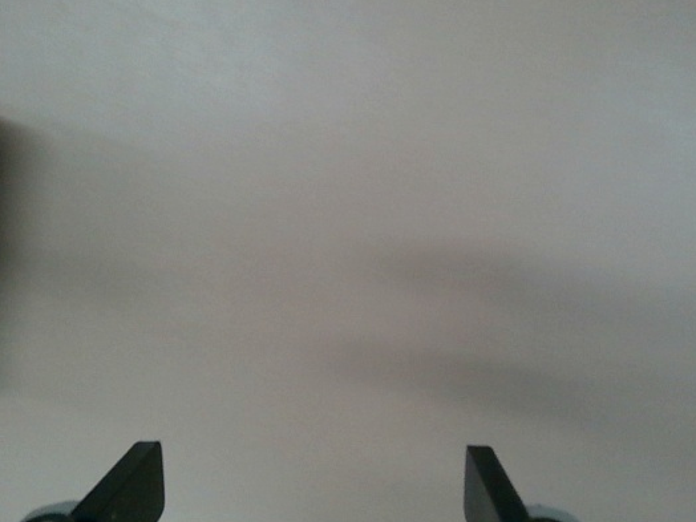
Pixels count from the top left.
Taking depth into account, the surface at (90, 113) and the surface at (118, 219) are 9 cm apart.
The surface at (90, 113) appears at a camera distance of 41 cm.
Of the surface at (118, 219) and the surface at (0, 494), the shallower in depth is the surface at (118, 219).
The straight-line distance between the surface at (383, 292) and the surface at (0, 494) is 43 cm.
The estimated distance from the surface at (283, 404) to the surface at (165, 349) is 12 cm.
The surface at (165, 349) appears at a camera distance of 46 cm.
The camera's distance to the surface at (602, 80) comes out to 38 cm.
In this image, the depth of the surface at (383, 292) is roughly 43 cm.
